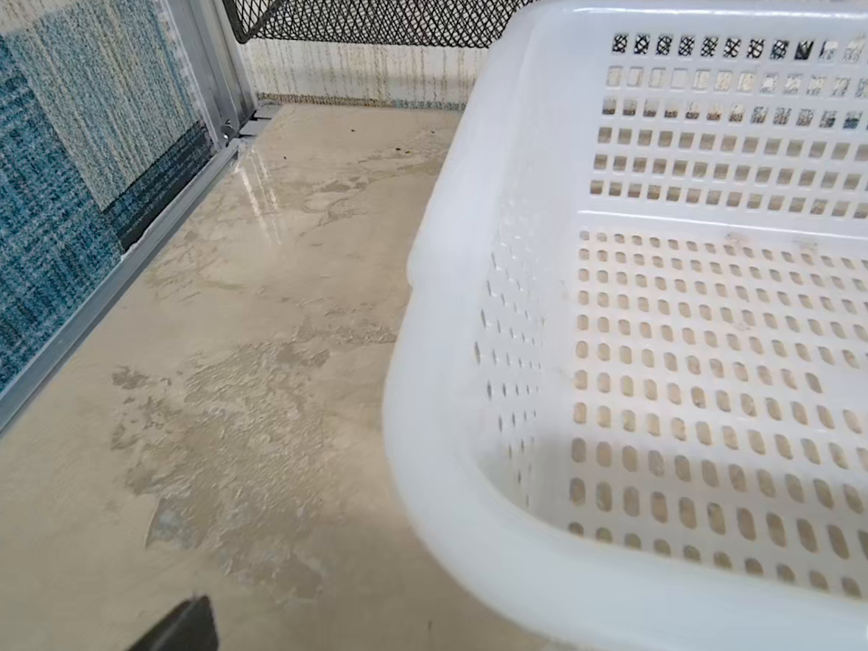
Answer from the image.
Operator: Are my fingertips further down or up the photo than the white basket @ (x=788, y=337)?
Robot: Down
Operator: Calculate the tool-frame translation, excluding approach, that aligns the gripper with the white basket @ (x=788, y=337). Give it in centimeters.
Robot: Right 15.5 cm; down 2.9 cm
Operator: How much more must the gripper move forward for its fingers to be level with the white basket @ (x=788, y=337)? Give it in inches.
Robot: 5.0 in
